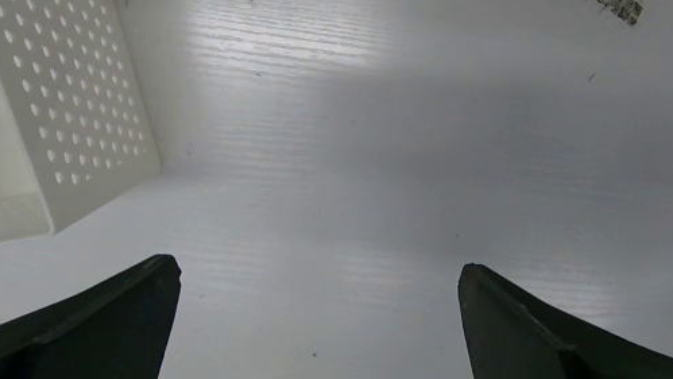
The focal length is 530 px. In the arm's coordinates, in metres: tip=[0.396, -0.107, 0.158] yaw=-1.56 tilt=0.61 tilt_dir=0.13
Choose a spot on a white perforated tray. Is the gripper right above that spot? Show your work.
White perforated tray: pixel (30, 132)
Spot straight below the gripper: (348, 168)
Offset right in the image ≈ -0.115 m
Offset up in the image ≈ 0.030 m
Image right, in the arm's axes = (cos(yaw), sin(yaw)) = (cos(-1.56), sin(-1.56)) = (0.011, -1.000)
Image up, in the arm's axes = (-sin(yaw), cos(yaw)) = (1.000, 0.011)
Move = offset right × image right + offset up × image up = -0.115 × (0.011, -1.000) + 0.030 × (1.000, 0.011) = (0.029, 0.115) m
New position = tip + move = (0.396, -0.107) + (0.029, 0.115) = (0.425, 0.008) m
Distance to move = √(0.029² + 0.115²) = 0.119 m
Lined up (within 0.02 m)? 0.119 ≥ 0.02, so no
